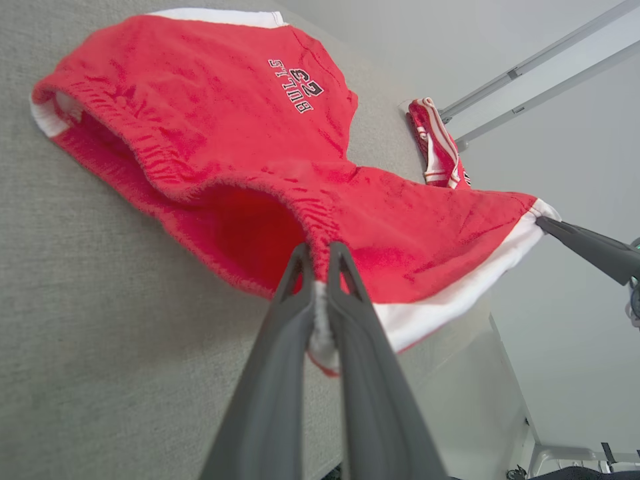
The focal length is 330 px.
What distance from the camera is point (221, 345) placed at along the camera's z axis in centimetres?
20.5

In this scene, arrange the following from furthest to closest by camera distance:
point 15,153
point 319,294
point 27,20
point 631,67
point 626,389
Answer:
point 626,389 > point 631,67 > point 27,20 > point 15,153 > point 319,294

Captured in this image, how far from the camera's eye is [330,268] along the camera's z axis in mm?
92

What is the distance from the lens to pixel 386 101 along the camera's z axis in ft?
1.637

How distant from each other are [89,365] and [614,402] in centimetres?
170.5

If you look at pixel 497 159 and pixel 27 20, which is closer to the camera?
pixel 27 20

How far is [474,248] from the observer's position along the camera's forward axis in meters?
0.238

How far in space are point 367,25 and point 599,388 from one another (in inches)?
60.47

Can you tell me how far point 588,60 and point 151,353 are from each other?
4.635 feet

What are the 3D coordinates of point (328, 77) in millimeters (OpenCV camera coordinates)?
(9, -179, 353)

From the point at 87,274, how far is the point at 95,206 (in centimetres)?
3.7

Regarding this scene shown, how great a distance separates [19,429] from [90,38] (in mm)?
200

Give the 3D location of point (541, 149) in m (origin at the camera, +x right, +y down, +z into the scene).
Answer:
(0.801, -0.328, 1.136)

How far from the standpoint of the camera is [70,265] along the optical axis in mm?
162

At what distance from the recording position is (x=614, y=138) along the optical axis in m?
1.001

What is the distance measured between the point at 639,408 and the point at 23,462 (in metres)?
1.725

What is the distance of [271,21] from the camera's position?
0.339m

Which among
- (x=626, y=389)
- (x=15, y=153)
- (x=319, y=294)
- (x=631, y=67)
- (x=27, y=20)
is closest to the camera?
(x=319, y=294)

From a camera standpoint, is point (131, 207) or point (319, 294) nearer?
point (319, 294)

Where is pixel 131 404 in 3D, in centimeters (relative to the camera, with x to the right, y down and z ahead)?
(-9.5, 8.3, 16.6)

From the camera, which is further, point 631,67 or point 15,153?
point 631,67

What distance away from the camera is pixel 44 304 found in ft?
0.499

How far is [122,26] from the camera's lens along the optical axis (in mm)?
193
